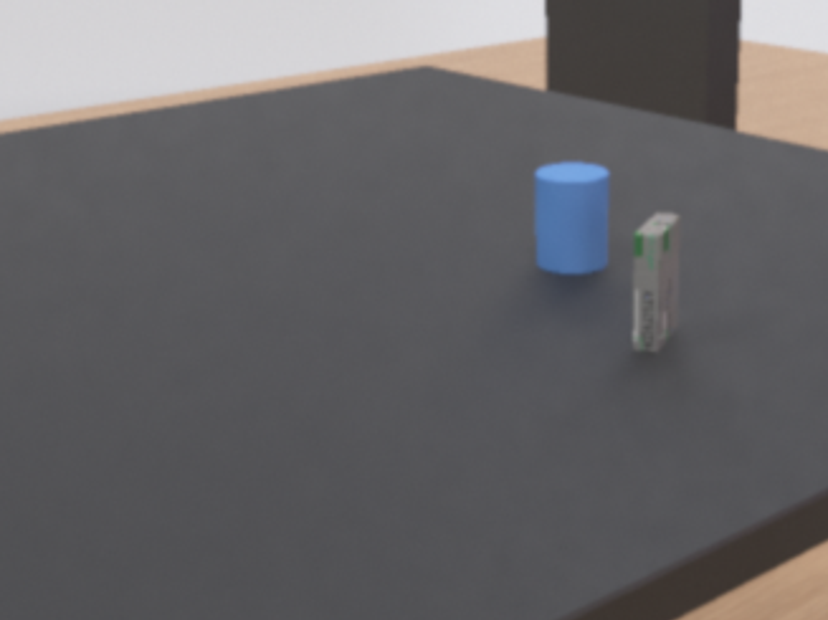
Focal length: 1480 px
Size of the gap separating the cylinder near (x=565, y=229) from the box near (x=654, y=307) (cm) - 11.1 centimeters
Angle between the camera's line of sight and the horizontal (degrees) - 19 degrees
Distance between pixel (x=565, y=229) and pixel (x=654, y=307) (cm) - 15.8 centimeters
